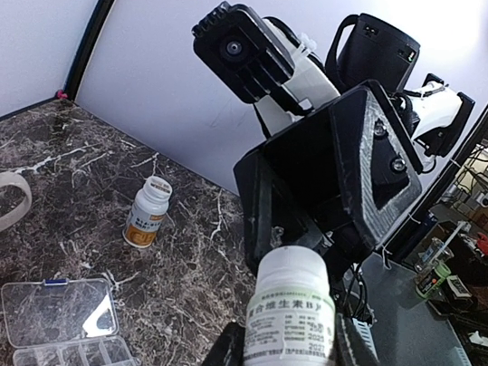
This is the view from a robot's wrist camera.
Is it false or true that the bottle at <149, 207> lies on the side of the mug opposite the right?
False
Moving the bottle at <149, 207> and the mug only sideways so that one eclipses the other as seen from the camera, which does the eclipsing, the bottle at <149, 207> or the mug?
The mug
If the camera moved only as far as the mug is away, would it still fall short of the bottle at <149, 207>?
Yes
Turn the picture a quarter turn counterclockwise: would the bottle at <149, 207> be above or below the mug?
Above
